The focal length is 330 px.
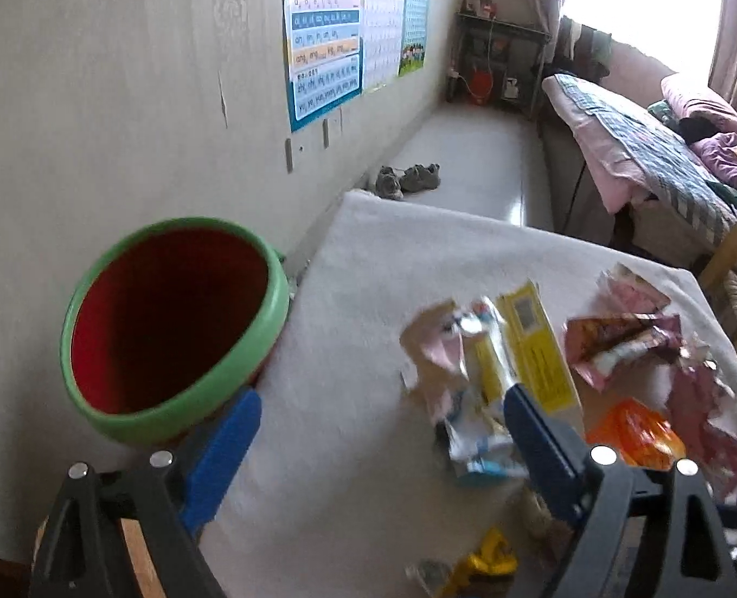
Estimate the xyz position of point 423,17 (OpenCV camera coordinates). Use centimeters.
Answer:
(23.8, -132.0, 113.6)

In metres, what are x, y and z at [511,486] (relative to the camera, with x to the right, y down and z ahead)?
(0.095, 0.127, 0.184)

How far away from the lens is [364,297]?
0.953 feet

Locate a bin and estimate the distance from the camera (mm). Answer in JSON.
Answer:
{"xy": [170, 326], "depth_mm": 363}

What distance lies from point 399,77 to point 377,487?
1427mm

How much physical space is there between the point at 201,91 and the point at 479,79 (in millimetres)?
2336

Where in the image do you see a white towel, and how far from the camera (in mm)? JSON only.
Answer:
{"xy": [386, 294], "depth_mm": 293}

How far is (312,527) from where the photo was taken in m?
0.170

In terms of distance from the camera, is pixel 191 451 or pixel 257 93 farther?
pixel 257 93

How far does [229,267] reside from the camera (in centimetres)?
33.1

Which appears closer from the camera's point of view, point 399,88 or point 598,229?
point 598,229

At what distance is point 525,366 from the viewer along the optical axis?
0.205 metres

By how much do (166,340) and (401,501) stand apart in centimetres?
34.0

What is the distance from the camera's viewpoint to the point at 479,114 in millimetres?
1957

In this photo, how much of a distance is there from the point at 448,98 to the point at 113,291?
2485mm

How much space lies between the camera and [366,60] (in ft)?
2.806

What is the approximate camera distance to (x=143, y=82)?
0.977 ft

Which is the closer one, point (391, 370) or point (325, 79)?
point (391, 370)

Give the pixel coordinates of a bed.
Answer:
(658, 153)

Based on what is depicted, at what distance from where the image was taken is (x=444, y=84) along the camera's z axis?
1.959 m
